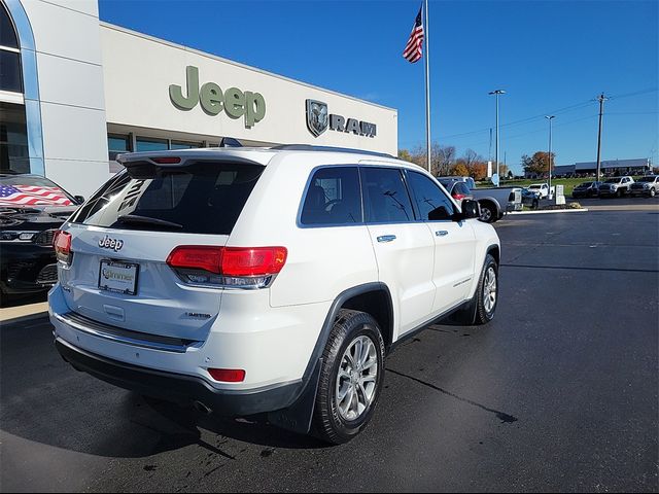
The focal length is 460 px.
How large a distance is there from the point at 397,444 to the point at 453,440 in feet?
1.17

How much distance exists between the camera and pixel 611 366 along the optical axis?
409 cm

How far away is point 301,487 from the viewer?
2488mm

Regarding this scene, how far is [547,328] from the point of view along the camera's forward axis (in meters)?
5.23

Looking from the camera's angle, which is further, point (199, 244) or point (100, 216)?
point (100, 216)

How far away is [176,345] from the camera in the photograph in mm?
2422

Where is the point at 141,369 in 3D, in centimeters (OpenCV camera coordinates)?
(-101, 66, 249)

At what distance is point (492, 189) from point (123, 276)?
22.1 metres

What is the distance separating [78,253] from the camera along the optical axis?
9.49 ft

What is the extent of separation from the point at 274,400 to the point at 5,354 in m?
3.45

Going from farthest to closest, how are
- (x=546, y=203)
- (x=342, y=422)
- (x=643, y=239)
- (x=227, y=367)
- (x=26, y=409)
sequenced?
1. (x=546, y=203)
2. (x=643, y=239)
3. (x=26, y=409)
4. (x=342, y=422)
5. (x=227, y=367)

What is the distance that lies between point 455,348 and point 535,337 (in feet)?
3.30

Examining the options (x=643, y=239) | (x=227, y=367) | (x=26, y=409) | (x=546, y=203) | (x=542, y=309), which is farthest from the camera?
(x=546, y=203)

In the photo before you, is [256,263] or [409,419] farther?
[409,419]

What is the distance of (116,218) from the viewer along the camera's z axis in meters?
2.85

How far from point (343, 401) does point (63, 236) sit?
2175mm

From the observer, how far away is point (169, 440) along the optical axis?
2.93 meters

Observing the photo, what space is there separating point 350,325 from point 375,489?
90 cm

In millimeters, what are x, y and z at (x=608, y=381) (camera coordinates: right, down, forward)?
(2287, 1104, 3791)

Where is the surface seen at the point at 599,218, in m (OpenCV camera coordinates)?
(12.90, -1.35, 22.03)

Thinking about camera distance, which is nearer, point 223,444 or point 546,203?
point 223,444

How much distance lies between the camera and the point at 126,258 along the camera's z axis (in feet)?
8.43

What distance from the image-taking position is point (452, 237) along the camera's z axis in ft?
14.3
